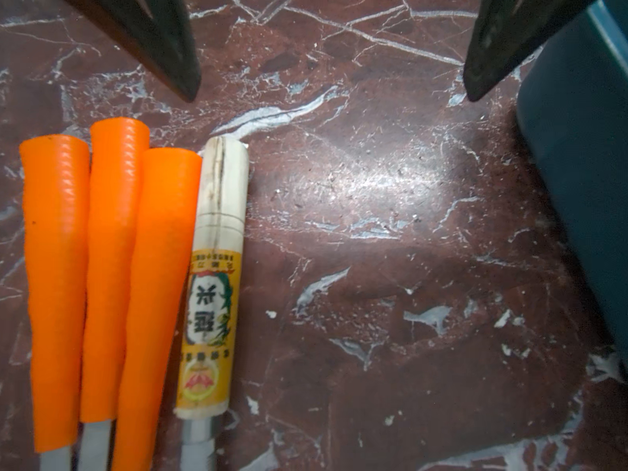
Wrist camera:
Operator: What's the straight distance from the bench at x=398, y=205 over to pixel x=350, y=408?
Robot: 4 inches
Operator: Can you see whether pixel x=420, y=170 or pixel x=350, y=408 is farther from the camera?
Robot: Pixel x=420, y=170
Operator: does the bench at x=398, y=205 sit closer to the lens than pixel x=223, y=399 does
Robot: No
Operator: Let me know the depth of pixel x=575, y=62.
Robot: 4 inches
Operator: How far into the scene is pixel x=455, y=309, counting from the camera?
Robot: 5 inches
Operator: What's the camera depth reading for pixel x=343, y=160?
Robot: 7 inches
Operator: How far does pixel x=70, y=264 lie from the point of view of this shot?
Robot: 6 inches
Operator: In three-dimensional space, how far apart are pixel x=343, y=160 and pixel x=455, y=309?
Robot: 4 inches
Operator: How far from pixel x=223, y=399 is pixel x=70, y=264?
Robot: 4 inches
